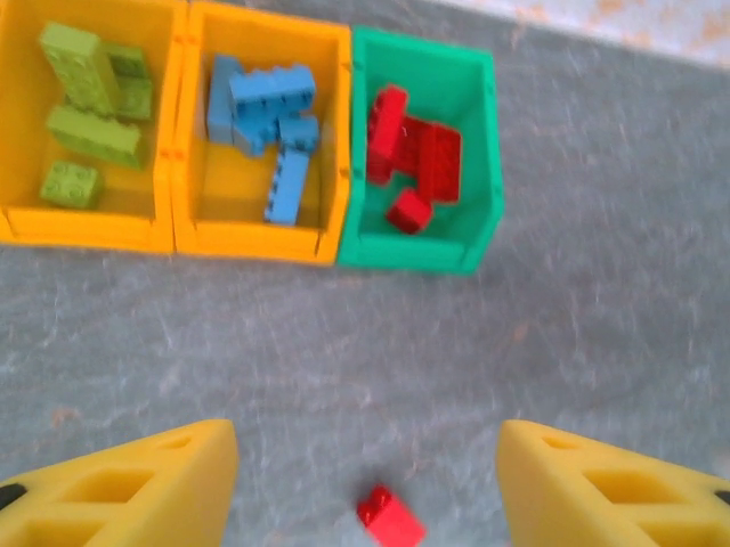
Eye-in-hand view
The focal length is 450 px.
<question>To put the green bin @ (x=485, y=137) at the image centre by turning the camera, should the camera turn left or right? Answer in JSON.</question>
<answer>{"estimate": "right"}</answer>
<question>Between saying the green bin @ (x=485, y=137) is on the photo's right and saying it is on the photo's left, which is accurate, the first or the second? Answer in JSON.</question>
<answer>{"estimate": "the first"}</answer>
